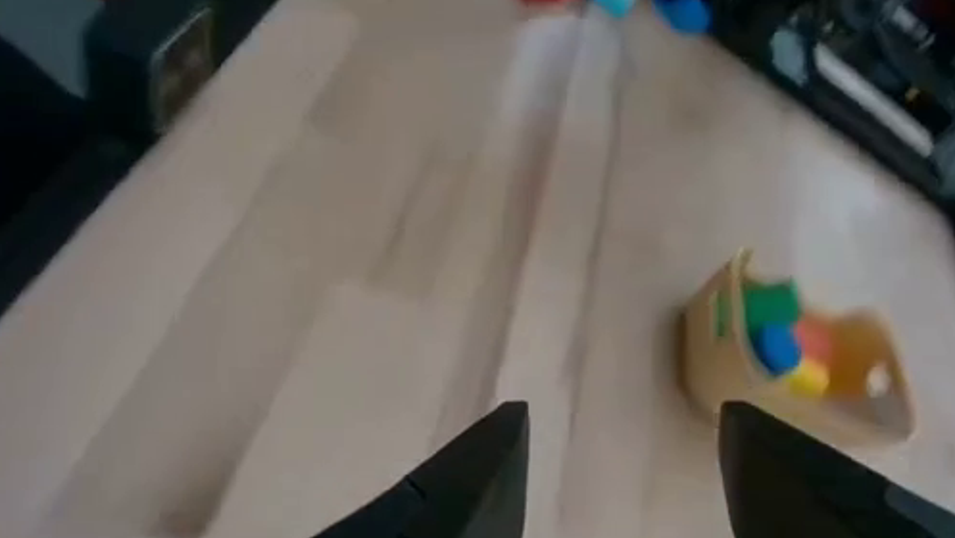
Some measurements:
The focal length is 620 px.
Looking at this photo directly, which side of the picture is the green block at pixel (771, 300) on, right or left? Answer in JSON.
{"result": "right"}
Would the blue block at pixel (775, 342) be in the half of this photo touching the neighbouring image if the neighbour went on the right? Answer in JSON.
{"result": "yes"}
